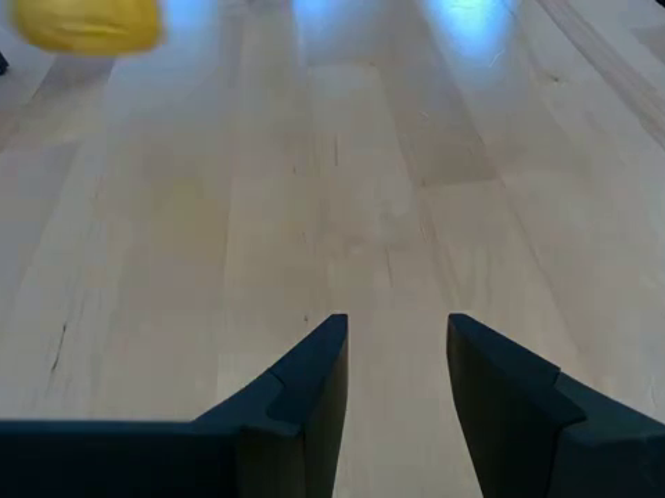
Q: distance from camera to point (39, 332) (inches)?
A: 7.5
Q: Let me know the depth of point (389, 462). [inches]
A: 5.8
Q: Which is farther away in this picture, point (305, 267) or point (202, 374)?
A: point (305, 267)
